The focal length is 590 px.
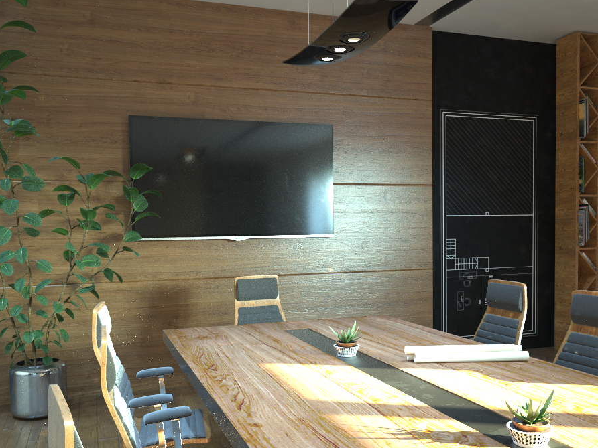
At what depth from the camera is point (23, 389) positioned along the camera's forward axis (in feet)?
15.3

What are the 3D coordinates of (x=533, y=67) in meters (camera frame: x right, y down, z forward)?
(2.81, -1.88, 7.25)

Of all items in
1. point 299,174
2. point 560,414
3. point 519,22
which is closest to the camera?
point 560,414

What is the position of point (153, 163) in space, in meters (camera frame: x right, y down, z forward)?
(-1.36, -0.56, 5.58)

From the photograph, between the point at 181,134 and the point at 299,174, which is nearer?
the point at 181,134

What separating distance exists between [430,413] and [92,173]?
373cm

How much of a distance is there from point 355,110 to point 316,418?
15.1 ft

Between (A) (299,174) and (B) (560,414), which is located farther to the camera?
(A) (299,174)

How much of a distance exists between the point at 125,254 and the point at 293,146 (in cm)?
196

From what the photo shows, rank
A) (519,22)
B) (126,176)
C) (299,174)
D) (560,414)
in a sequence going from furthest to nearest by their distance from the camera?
(519,22) → (299,174) → (126,176) → (560,414)

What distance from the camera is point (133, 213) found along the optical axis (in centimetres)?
531

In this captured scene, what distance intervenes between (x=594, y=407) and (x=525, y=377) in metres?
0.49

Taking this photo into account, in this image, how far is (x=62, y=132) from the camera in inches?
212

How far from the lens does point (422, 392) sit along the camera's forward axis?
2.57 metres

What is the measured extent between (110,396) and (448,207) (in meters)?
5.27

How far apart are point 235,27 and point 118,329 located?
3.14 metres

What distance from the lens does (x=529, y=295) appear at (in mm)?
7217

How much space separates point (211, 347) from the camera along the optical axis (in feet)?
11.8

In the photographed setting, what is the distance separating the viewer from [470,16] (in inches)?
250

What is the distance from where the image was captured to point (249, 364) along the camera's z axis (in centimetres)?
313

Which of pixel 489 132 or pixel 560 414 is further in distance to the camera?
pixel 489 132

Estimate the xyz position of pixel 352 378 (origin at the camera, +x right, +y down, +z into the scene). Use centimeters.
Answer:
(26, 74, 282)

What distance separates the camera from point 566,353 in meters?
3.56
